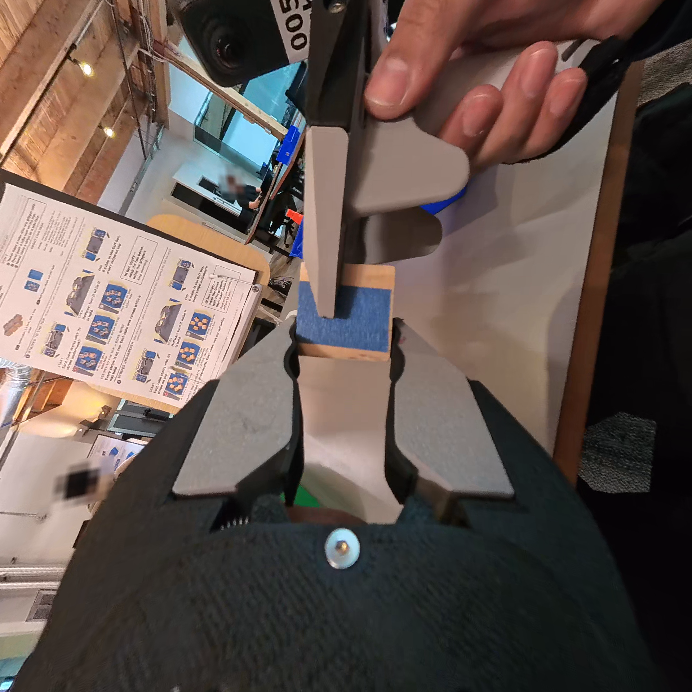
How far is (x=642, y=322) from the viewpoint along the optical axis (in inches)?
11.36

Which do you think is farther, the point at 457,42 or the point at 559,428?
the point at 559,428

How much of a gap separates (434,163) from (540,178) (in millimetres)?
199

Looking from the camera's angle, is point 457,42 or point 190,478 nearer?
point 190,478

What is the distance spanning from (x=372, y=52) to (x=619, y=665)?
7.18 inches

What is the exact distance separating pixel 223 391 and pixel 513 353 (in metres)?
0.197

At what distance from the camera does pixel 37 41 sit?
10.033 ft

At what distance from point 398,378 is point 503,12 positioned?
0.146 metres

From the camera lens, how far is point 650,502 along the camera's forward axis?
0.903 feet

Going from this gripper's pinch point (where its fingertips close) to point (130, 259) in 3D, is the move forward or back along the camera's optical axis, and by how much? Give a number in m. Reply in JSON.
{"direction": "forward", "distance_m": 0.366}

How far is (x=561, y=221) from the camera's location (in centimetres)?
21.2

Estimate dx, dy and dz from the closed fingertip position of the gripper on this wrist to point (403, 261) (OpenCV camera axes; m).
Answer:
(0.075, -0.095, 0.224)

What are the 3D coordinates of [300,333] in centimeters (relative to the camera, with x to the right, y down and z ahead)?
(-1.9, -0.5, 12.2)

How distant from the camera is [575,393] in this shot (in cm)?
17.5

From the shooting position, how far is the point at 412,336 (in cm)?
11.5

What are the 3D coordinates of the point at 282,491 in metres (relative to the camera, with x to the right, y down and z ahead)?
(-0.017, 0.038, 0.077)

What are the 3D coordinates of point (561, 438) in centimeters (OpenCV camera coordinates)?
(12.5, 5.4, 16.9)

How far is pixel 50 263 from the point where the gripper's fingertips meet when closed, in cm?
62.7

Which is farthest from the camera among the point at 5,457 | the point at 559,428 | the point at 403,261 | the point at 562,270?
the point at 5,457

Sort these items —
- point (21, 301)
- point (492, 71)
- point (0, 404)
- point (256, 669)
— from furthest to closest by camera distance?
point (0, 404) → point (21, 301) → point (492, 71) → point (256, 669)

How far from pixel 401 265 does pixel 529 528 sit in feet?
1.161

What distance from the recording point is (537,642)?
4.0cm

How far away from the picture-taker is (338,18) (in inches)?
3.64

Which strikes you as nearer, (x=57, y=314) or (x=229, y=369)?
(x=229, y=369)

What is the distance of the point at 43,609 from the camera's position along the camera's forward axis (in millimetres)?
1515

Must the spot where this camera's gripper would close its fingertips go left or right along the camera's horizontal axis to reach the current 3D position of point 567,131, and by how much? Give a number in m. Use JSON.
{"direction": "right", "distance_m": 0.099}

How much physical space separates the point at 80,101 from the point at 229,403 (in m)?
6.490
